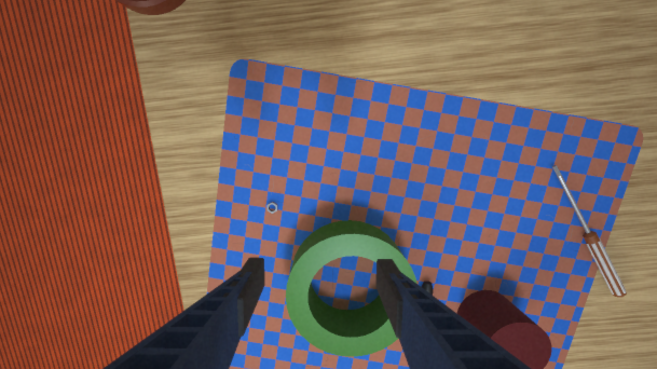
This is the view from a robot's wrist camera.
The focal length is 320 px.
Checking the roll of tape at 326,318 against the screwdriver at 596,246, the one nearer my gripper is the roll of tape.
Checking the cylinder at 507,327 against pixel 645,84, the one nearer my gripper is the cylinder at 507,327.
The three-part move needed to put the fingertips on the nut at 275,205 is 4 cm left, 0 cm up and 16 cm forward.
